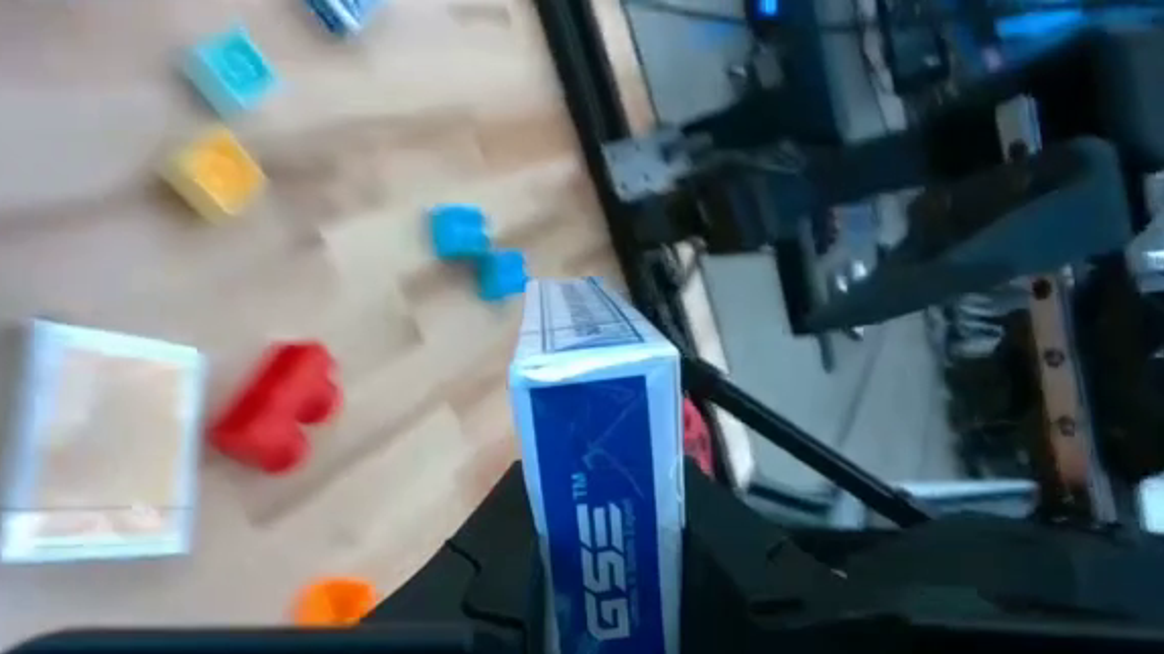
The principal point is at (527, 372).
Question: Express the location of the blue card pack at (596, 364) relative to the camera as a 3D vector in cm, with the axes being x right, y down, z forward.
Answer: (0.8, -0.1, 7.5)

